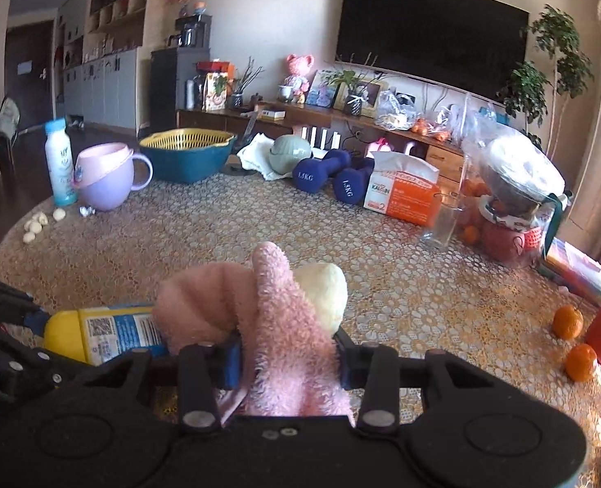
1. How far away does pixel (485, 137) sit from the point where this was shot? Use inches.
roughly 15.9 inches
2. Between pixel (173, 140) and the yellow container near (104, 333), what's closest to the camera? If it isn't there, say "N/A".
the yellow container near (104, 333)
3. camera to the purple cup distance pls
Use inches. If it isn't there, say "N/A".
roughly 15.1 inches
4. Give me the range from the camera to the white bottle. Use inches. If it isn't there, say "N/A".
roughly 15.5 inches
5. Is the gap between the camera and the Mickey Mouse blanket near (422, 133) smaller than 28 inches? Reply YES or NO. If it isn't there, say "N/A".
N/A
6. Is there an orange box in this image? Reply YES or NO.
YES
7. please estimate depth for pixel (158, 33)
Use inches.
roughly 89.6 inches
